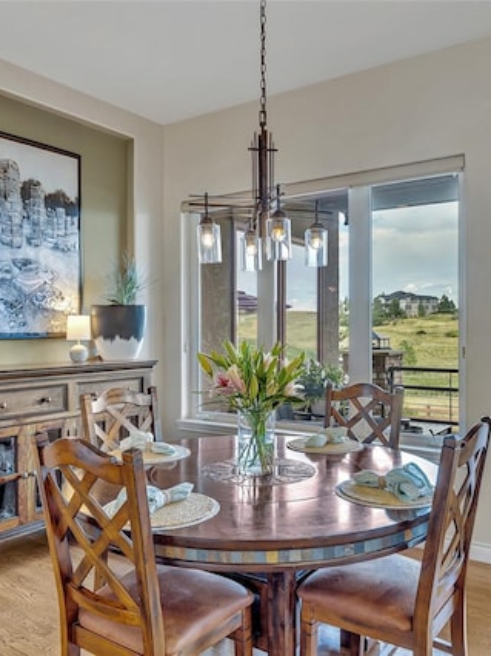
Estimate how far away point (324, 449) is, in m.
2.525
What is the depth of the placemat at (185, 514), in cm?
164.8
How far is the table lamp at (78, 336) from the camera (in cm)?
381.5
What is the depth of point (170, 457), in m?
2.332
